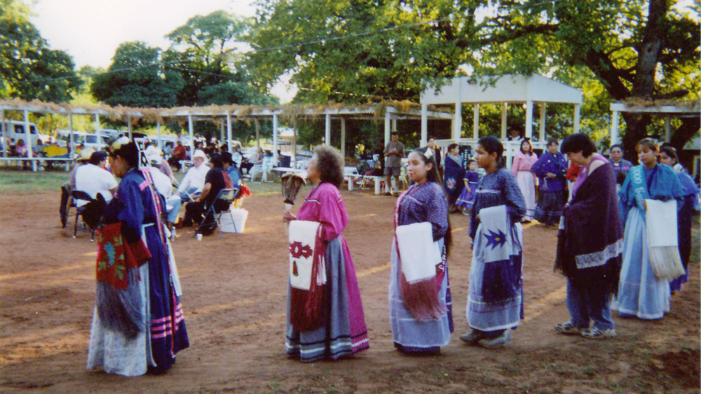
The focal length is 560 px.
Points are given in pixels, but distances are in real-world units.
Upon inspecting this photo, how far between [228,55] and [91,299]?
3086 cm

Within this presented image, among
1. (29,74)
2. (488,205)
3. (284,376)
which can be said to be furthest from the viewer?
(29,74)

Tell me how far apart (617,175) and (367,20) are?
1190cm

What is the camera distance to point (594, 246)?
438cm

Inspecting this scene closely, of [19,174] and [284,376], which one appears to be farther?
[19,174]

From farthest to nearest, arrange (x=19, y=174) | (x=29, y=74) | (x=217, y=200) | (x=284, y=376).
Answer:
1. (x=29, y=74)
2. (x=19, y=174)
3. (x=217, y=200)
4. (x=284, y=376)

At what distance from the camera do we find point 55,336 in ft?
15.1

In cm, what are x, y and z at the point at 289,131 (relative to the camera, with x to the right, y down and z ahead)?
(-384, -410, 3494)

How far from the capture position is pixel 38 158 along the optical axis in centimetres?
2161

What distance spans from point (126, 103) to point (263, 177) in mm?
18097

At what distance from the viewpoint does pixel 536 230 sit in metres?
10.6

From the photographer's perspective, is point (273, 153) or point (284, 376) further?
point (273, 153)

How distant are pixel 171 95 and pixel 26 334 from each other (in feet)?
106

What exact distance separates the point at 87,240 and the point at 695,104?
13.4 metres

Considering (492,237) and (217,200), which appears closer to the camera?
(492,237)

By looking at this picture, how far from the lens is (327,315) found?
3941 mm

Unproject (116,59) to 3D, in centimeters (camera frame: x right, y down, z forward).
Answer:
(-1430, -842, 3416)

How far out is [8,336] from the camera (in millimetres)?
4543

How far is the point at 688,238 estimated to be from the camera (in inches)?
224

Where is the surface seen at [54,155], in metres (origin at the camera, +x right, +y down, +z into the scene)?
(-12.51, -1.73, 23.59)

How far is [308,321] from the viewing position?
151 inches

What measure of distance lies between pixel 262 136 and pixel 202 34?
872 cm

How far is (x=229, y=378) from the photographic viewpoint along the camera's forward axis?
357cm
